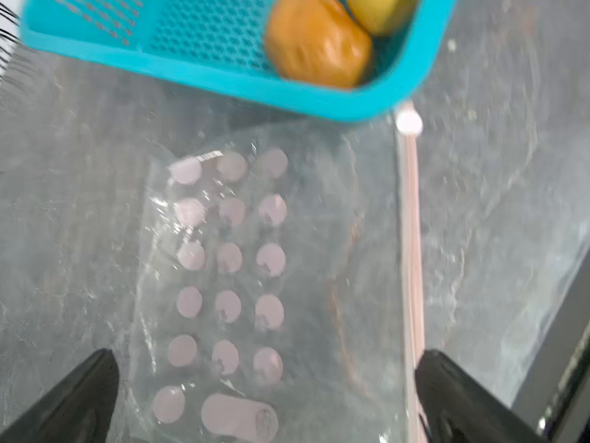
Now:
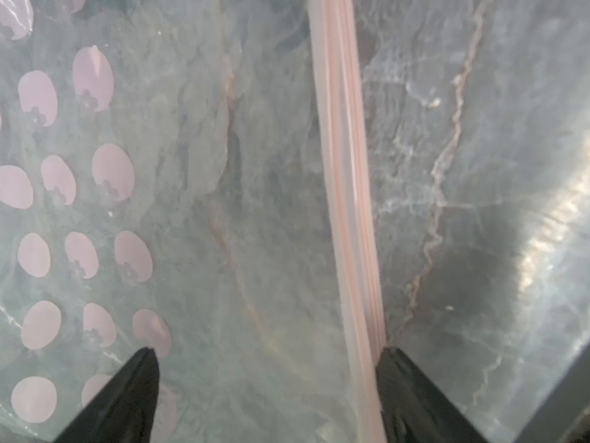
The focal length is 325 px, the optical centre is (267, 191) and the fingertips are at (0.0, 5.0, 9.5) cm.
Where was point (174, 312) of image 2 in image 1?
[290, 352]
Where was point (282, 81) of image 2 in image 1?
[383, 235]
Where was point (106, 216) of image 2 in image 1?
[256, 284]
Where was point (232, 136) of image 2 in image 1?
[351, 255]
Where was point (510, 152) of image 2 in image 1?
[484, 285]
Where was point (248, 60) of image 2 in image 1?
[366, 222]
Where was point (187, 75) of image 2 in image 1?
[331, 221]
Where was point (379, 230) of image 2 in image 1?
[425, 312]
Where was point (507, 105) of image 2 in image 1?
[482, 267]
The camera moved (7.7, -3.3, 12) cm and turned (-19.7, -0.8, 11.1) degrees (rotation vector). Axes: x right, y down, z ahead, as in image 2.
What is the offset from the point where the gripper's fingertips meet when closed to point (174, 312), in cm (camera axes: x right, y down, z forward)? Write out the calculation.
Same point in image 1: (290, 352)
Lens distortion: small
With the camera's turn undone = (290, 352) rotated by (19.7, 0.8, -11.1) degrees = (310, 223)
Shift in x = 310 − 174 = 136 px
Pixels from centre = 310 − 267 = 43 px
Depth = (focal length × move right − pixels from centre × move ahead) / shift = (325 × 7.7 − 43 × 12) / 136 = (2502.5 − 516) / 136 = 1986.5 / 136 = 14.6 cm
Right of the camera ≈ -4.2 cm
Down from the camera ≈ 5.1 cm
From the fingertips = (right, down, depth) − fingertips = (-4.2, 5.1, 14.6) − (0.0, 5.0, 9.5) = (-4.2, 0.1, 5.1) cm
Between the fingers? no
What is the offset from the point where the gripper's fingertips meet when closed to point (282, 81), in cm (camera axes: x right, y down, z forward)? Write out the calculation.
Same point in image 1: (383, 235)
Lens distortion: small
With the camera's turn undone = (383, 235) rotated by (19.7, 0.8, -11.1) degrees = (387, 98)
Shift in x = 387 − 282 = 105 px
Pixels from centre = 387 − 267 = 120 px
Depth = (focal length × move right − pixels from centre × move ahead) / shift = (325 × 7.7 − 120 × 12) / 105 = (2502.5 − 1440) / 105 = 1062.5 / 105 = 10.1 cm
Right of the camera ≈ 0.4 cm
Down from the camera ≈ -3.2 cm
From the fingertips = (right, down, depth) − fingertips = (0.4, -3.2, 10.1) − (0.0, 5.0, 9.5) = (0.4, -8.2, 0.6) cm
Between the fingers? no
